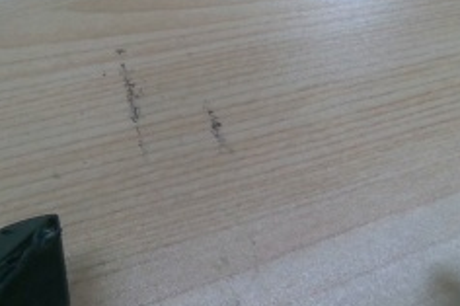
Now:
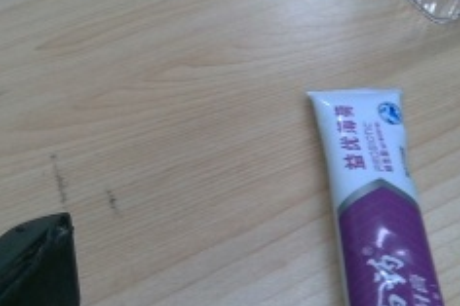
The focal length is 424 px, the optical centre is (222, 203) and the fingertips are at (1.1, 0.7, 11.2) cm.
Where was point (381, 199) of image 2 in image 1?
out of view
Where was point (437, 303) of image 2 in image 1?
out of view
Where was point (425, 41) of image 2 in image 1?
out of view
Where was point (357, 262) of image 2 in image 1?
out of view
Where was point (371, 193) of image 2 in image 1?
out of view
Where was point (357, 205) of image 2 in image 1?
out of view
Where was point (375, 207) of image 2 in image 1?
out of view
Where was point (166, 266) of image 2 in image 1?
[311, 239]
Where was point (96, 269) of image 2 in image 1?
[190, 233]
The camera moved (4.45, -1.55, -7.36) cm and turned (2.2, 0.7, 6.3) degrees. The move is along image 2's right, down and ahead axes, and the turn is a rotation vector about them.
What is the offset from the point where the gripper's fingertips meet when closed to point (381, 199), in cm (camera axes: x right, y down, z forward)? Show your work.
Same point in image 1: out of view, so can't triangulate
Estimated depth ~ 16.4 cm
Right of the camera = (x - centre x) * depth / focal length = (381 - 222) * 16.4 / 424 = 6.1 cm
Down from the camera = (y - centre y) * depth / focal length = (199 - 203) * 16.4 / 424 = -0.2 cm
Offset = (right, down, depth) - fingertips = (6.1, -0.2, 16.4) - (1.1, 0.7, 11.2) = (5.0, -0.9, 5.2) cm
Between the fingers? no
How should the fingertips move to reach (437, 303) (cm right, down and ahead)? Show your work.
Same point in image 1: out of view, so can't triangulate
Estimated depth ~ 14.4 cm
Right of the camera = (x - centre x) * depth / focal length = (437 - 222) * 14.4 / 424 = 7.3 cm
Down from the camera = (y - centre y) * depth / focal length = (303 - 203) * 14.4 / 424 = 3.4 cm
Offset = (right, down, depth) - fingertips = (7.3, 3.4, 14.4) - (1.1, 0.7, 11.2) = (6.2, 2.7, 3.2) cm
Between the fingers? no
